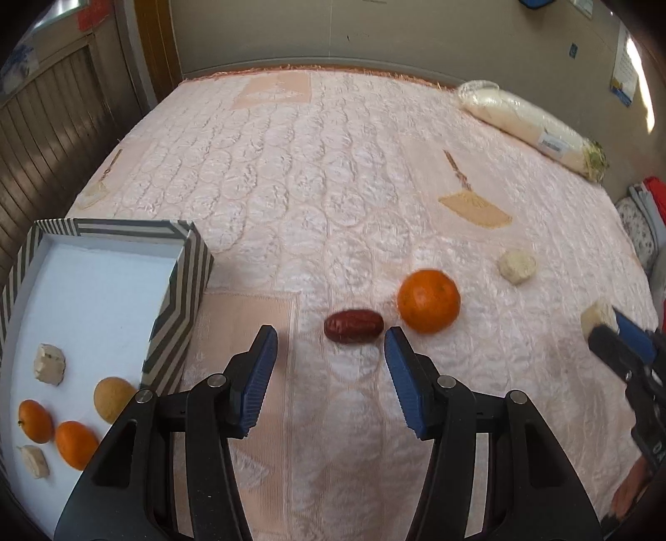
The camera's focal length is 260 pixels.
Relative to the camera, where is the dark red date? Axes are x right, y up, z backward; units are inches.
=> (0.3, -1.0, -4.5)
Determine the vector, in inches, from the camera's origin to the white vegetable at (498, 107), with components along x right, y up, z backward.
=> (9.3, 9.0, -9.6)
